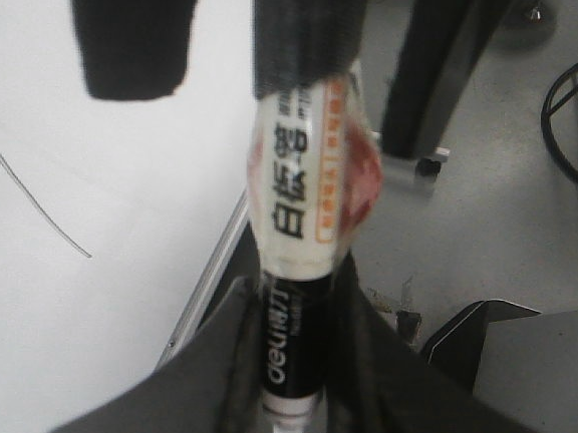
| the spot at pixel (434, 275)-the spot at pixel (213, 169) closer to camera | the spot at pixel (213, 169) |
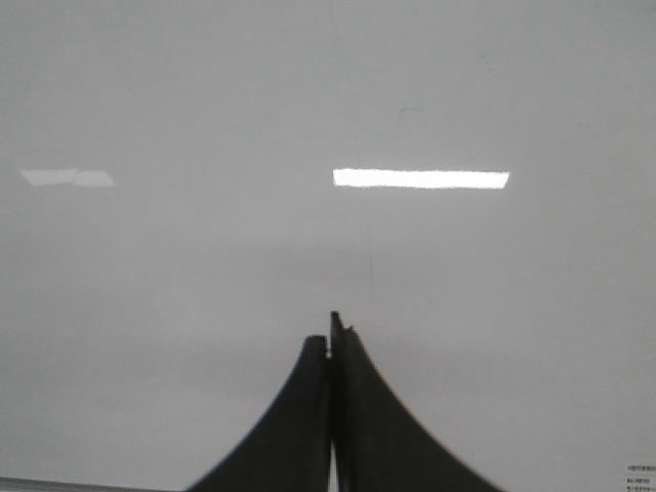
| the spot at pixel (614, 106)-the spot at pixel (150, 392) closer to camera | the spot at pixel (614, 106) |
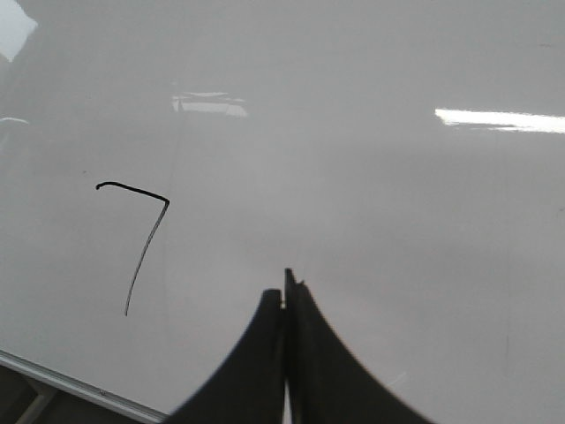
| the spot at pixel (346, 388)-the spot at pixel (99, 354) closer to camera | the spot at pixel (346, 388) |
